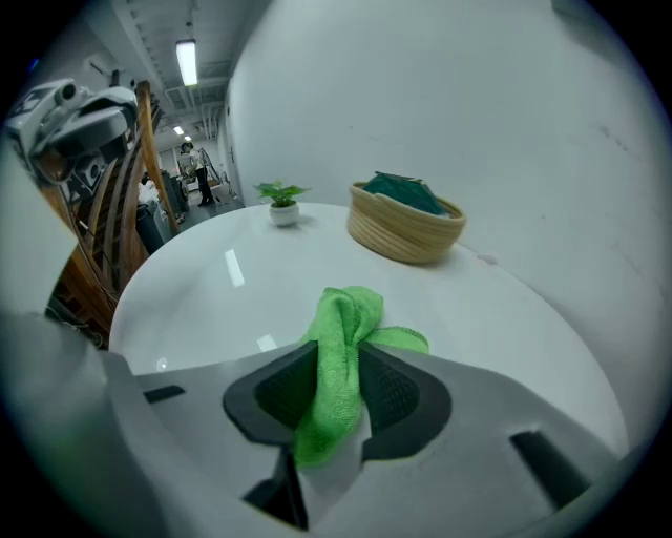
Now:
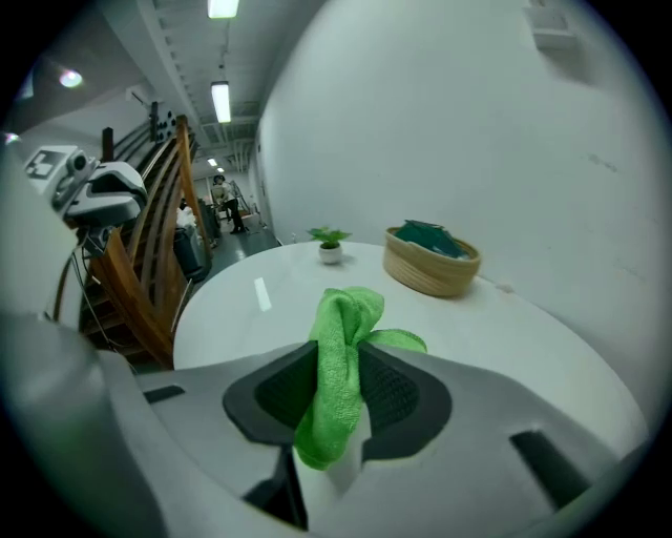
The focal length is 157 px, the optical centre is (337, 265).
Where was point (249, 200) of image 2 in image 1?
[218, 168]
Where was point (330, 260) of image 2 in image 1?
[284, 221]
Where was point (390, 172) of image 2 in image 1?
[362, 124]
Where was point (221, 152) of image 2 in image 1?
[187, 119]
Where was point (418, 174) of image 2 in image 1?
[394, 126]
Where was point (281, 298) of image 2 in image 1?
[221, 269]
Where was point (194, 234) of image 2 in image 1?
[158, 210]
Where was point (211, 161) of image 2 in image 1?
[177, 129]
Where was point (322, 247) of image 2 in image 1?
[274, 206]
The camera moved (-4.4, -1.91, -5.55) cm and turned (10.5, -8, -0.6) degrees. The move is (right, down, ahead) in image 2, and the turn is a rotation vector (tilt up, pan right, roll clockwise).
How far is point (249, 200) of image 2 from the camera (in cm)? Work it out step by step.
Same point in image 1: (218, 168)
Lens distortion: too large to triangulate
Depth by eye ≈ 447.0 cm
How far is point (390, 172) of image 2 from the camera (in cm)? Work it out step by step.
Same point in image 1: (362, 124)
Lens distortion: too large to triangulate
Depth by eye ≈ 45.7 cm
